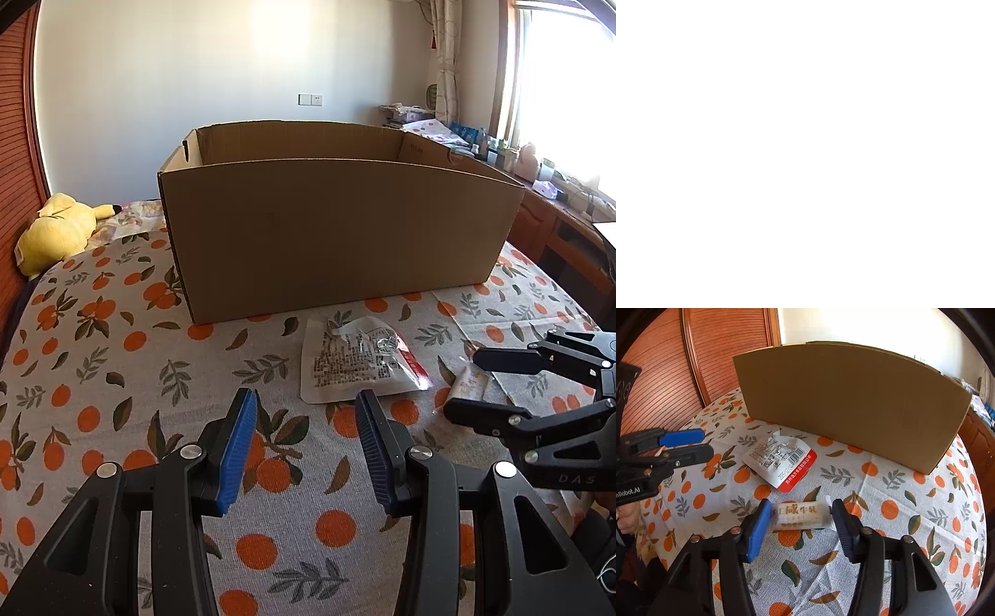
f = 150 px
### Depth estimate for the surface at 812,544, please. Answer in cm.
11 cm

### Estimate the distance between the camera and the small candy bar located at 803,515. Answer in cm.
11 cm

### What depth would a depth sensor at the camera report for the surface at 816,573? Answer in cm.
9 cm

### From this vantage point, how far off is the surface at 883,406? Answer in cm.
11 cm

